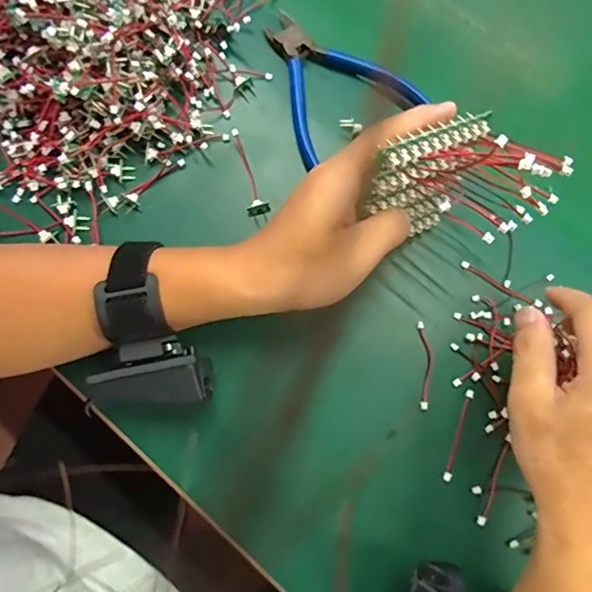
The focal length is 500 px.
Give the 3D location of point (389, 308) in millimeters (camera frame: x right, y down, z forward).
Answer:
(62, 8, 335)

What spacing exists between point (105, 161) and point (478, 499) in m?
0.330

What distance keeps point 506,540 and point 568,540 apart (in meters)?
0.088

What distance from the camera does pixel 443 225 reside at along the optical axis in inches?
13.82

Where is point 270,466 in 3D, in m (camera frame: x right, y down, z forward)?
(-0.017, 0.110, 0.324)

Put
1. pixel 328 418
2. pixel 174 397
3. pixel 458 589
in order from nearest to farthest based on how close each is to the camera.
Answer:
pixel 458 589 < pixel 174 397 < pixel 328 418

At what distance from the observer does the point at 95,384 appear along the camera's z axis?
0.298 metres

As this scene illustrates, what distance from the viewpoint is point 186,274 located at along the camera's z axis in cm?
27.6

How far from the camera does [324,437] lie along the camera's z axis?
1.061 feet

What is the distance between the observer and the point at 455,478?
0.312 m

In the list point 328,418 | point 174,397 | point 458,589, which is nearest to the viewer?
point 458,589

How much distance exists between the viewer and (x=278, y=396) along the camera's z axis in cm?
33.2

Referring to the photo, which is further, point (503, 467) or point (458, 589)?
point (503, 467)

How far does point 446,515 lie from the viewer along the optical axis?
0.309 meters

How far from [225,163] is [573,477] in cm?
28.6

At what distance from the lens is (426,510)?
311 mm

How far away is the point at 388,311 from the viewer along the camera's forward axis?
334 millimetres

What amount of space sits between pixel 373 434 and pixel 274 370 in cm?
7.6

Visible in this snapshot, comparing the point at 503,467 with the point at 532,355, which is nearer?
the point at 532,355

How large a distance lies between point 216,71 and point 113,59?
7.5 centimetres

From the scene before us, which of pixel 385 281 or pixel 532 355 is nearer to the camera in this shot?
pixel 532 355

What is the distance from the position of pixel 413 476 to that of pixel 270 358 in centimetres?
11.7

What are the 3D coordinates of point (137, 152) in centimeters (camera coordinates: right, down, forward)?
(-11.2, -10.1, 35.4)
